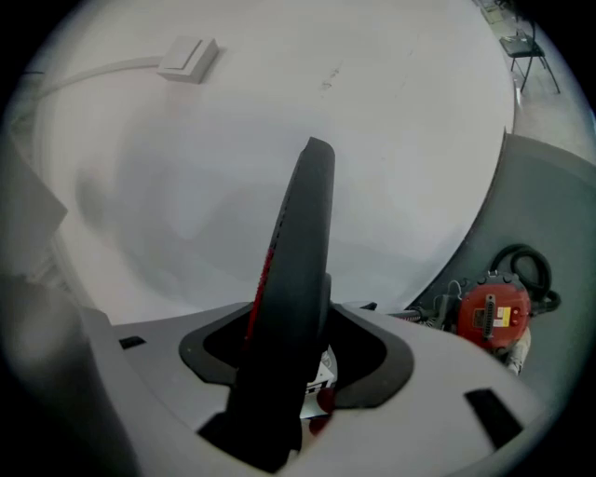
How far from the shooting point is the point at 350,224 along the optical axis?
1.139 feet

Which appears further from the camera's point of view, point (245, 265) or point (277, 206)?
point (245, 265)

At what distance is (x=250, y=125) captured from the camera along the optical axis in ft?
0.690

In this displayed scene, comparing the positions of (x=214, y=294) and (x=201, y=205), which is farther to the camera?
(x=214, y=294)

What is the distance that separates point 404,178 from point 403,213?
10.7cm

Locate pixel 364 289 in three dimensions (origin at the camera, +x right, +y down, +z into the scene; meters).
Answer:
(0.261, 0.207, 0.503)

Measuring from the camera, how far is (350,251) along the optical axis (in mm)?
392

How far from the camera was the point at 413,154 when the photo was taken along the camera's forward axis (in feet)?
0.890

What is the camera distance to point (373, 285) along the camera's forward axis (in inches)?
19.79

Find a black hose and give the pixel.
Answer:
(525,266)

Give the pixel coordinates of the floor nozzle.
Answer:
(300,252)

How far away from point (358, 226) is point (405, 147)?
0.779 feet

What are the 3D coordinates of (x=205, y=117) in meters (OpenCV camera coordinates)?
(-0.172, -0.221, 0.186)

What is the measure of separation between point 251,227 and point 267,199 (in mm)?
75

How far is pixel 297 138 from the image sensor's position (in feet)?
0.771

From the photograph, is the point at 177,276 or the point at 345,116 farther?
the point at 177,276

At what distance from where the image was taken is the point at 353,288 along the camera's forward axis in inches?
19.15

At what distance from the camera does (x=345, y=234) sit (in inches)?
14.18

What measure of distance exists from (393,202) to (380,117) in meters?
0.214
